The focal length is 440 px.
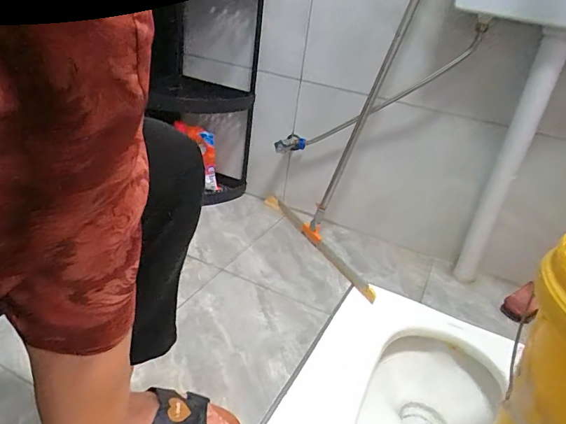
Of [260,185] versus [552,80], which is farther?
[260,185]

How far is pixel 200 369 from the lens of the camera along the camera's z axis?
0.692 metres

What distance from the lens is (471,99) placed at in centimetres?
90.8

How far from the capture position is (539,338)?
1.503ft

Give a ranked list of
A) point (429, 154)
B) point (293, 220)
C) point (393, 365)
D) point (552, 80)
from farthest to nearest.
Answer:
1. point (293, 220)
2. point (429, 154)
3. point (393, 365)
4. point (552, 80)

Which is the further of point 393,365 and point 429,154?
point 429,154

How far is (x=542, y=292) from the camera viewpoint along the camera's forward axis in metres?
0.443

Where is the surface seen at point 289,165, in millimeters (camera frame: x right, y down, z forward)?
(18, -129, 1208)

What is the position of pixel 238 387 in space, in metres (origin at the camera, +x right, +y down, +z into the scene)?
(-0.068, 0.271, 0.669)

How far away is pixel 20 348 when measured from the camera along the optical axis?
693 mm

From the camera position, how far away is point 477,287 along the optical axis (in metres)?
1.009

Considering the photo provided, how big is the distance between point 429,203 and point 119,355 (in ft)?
2.902

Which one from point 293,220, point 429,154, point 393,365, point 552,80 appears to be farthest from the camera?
point 293,220

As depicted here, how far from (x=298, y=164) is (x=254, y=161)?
12.3 cm

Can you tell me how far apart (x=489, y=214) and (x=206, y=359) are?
2.187ft

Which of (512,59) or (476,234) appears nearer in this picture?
(512,59)

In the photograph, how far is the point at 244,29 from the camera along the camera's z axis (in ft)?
3.630

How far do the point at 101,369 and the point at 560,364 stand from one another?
1.383ft

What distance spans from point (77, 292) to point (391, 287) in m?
0.766

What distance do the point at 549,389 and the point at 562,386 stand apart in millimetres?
24

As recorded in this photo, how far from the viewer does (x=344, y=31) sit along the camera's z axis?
97.0 centimetres

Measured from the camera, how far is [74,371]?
0.324m

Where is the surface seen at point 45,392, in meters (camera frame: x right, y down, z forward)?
(-0.180, 0.137, 0.330)
